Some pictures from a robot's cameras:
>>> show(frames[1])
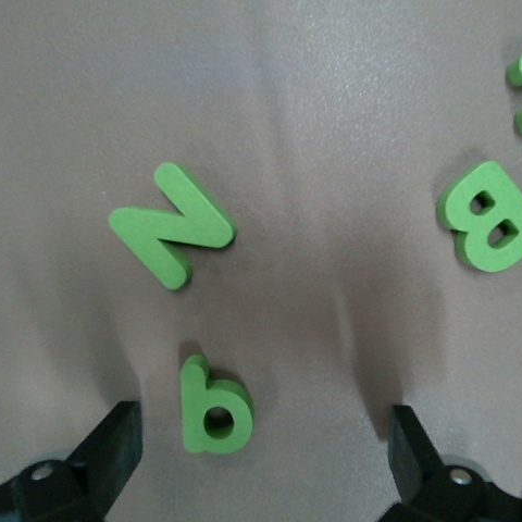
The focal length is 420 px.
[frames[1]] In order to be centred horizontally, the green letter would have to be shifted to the left.
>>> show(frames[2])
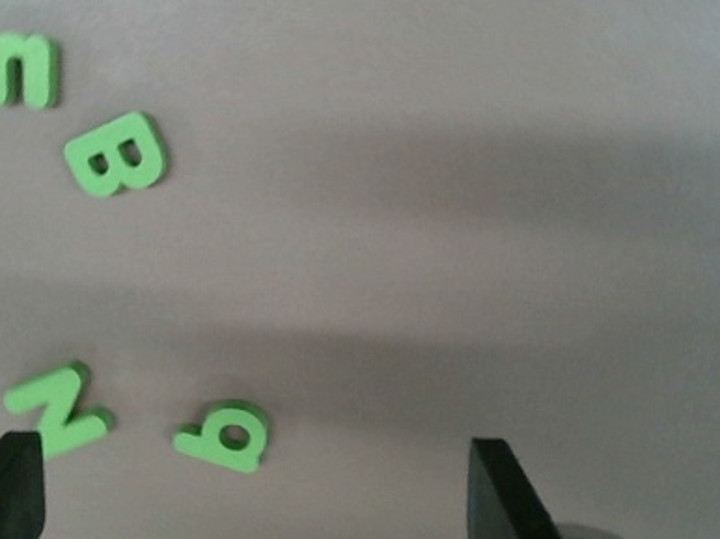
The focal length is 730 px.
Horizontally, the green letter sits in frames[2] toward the left.
